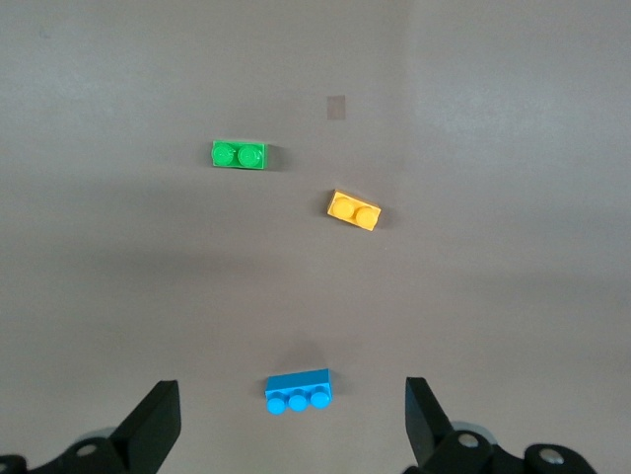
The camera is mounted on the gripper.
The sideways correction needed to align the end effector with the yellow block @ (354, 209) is 5.6 cm to the right.
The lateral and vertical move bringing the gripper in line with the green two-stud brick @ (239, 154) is 8.6 cm to the left and 14.0 cm up.
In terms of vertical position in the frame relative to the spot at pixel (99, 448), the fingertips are further up.
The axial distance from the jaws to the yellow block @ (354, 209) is 33.3 cm.
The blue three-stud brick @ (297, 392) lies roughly 41.5 cm from the fingertips.
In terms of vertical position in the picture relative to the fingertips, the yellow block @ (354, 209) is further up.
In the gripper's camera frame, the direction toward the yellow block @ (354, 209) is up.
